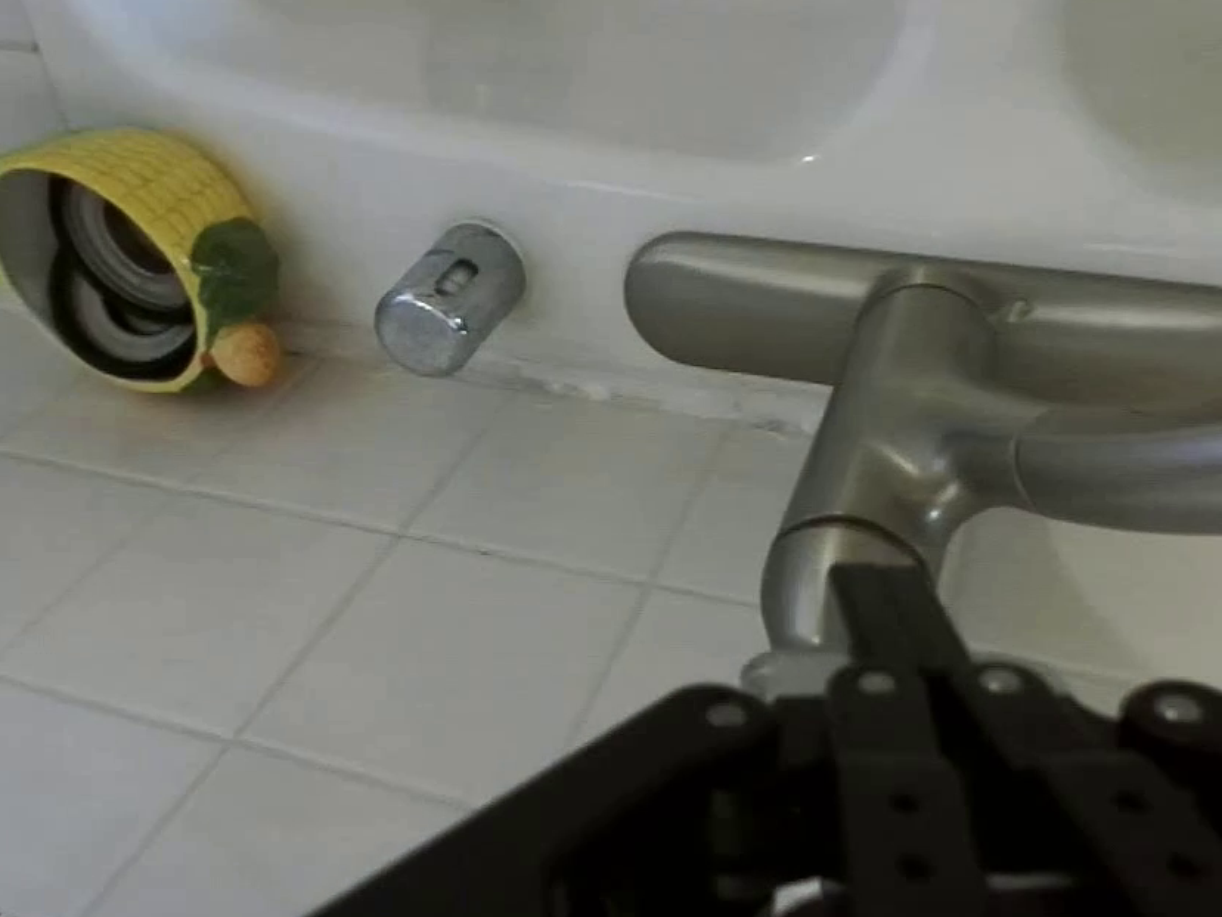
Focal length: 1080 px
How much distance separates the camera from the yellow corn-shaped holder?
0.449 m
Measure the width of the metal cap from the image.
0.042 m
